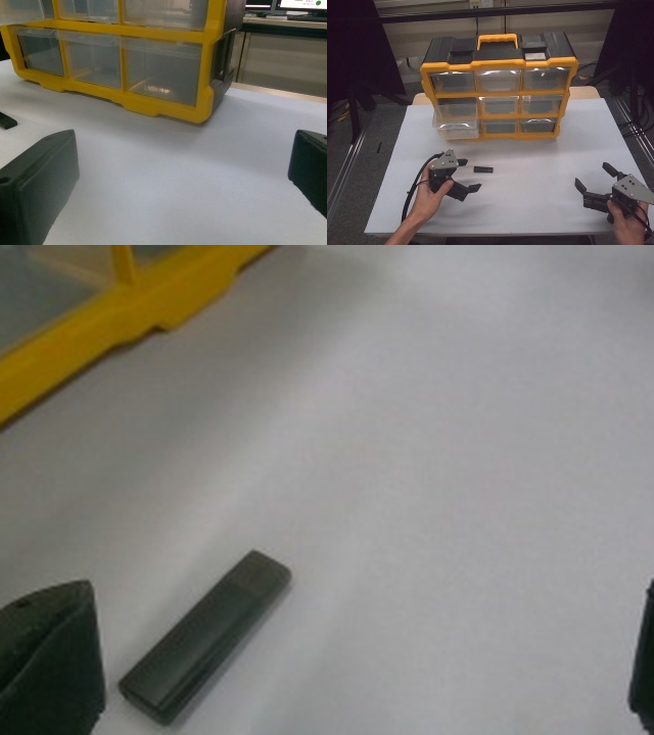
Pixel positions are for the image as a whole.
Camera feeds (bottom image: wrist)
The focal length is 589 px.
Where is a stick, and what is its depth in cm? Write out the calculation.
Position in the image: (206, 636)
Edge pixels: (140, 709), (273, 559)
Size in the image = sqrt((273 - 140)^2 + (709 - 559)^2) = 200 px
Real size: about 6.2 cm
Depth = focal length * real size / size in the image = 589 * 6.2 / 200 = 18.3 cm
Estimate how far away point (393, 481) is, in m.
0.229
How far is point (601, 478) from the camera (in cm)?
23.9
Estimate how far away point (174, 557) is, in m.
0.199
